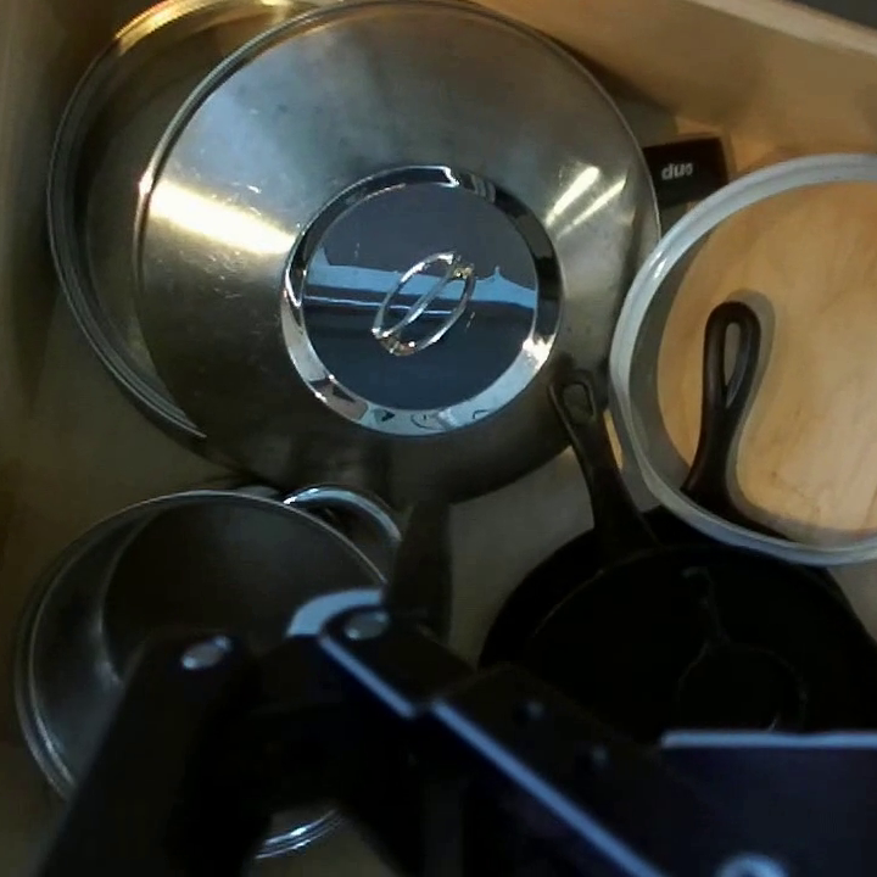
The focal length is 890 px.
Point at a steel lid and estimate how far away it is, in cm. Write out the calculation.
Position in the image: (398, 208)
Edges: (159, 151), (607, 344)
Apparent size = √((607 − 159)² + (344 − 151)²) = 488 px
Physical size ≈ 15.9 cm
Depth = focal length × physical size ÷ apparent size = 890 × 15.9 ÷ 488 = 29.0 cm
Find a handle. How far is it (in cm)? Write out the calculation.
Position in the image: (626, 537)
Edges: (569, 371), (630, 554)
Apparent size = √((630 − 569)² + (554 − 371)²) = 193 px
Physical size ≈ 6.7 cm
Depth = focal length × physical size ÷ apparent size = 890 × 6.7 ÷ 193 = 30.9 cm
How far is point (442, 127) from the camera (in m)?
0.290
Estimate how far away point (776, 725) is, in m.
0.317
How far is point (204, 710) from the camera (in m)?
0.097
